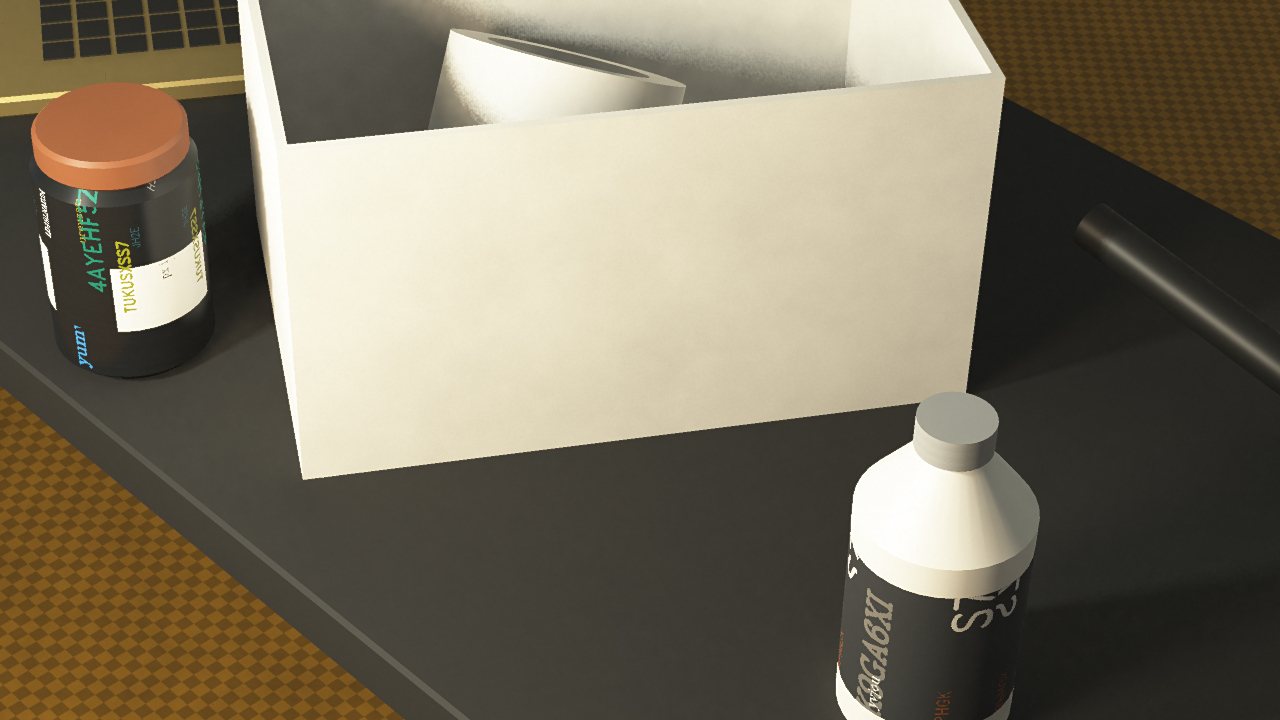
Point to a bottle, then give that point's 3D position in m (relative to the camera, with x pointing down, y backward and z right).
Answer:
(937,573), at (0.078, -0.944, 0.108)

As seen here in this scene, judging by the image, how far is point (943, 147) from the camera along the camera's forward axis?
42.79 inches

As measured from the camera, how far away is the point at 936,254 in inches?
44.17

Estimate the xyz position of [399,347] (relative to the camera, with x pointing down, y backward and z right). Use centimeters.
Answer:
(-0.5, -109.0, -10.1)

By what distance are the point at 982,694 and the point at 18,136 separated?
611 mm

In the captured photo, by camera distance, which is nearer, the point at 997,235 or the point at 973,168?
the point at 973,168

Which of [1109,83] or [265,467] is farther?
[1109,83]

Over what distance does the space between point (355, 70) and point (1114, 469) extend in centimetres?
40.0

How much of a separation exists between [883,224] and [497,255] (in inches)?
6.55

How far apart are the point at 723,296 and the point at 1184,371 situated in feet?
0.764

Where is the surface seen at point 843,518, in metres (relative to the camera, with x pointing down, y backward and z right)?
(0.068, -1.111, 0.087)

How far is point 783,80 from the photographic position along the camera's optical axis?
4.225 feet

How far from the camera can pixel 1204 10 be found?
2.713 metres

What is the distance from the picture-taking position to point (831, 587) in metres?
1.077

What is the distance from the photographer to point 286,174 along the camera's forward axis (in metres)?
1.025

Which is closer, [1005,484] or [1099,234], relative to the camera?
[1005,484]

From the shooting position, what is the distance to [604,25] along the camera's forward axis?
1.246m

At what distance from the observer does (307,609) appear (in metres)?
1.074
